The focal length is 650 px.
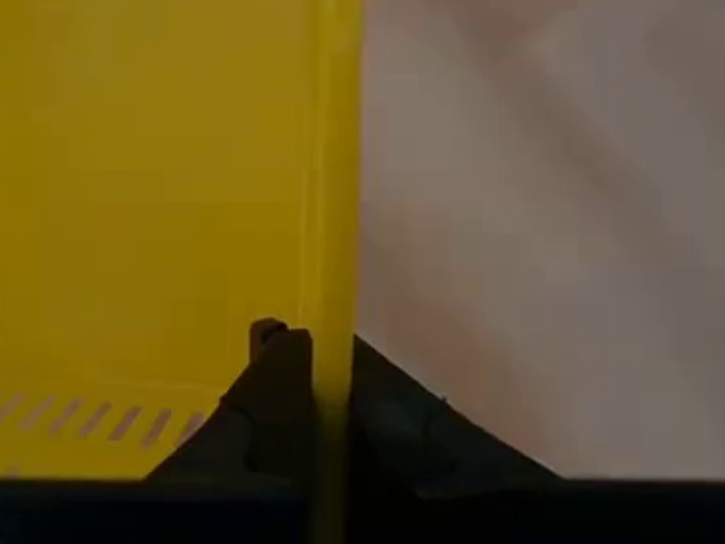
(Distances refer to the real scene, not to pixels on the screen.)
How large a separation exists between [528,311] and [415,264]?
0.209 feet

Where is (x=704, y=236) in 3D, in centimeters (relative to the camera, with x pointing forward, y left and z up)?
(35.1, -16.8, 1.9)

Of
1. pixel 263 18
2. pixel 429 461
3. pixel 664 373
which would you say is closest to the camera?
pixel 429 461

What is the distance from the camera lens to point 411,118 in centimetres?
37.4

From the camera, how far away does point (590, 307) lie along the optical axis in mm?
354

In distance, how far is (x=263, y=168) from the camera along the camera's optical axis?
0.187 metres

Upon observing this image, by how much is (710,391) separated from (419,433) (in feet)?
1.051

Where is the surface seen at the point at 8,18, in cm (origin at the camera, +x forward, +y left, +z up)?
(18.2, 10.9, 7.9)

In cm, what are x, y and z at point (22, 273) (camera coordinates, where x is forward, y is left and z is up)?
(19.4, 11.0, -0.1)

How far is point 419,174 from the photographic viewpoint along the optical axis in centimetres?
37.1

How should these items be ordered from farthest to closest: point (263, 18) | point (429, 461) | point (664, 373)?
point (664, 373), point (263, 18), point (429, 461)

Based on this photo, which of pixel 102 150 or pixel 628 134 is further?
pixel 628 134

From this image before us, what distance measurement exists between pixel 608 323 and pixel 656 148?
9.4 centimetres

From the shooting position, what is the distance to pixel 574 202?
0.359 m

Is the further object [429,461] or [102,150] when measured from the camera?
[102,150]

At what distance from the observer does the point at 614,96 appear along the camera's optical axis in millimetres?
362

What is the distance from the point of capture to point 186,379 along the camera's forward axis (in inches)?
7.81

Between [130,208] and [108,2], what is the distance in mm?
62

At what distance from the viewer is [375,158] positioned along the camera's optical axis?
14.72 inches

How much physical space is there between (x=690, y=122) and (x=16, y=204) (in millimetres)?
326

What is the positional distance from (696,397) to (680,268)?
0.064 m

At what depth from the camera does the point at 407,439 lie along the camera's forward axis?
6.9 cm

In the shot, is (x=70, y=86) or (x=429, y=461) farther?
(x=70, y=86)
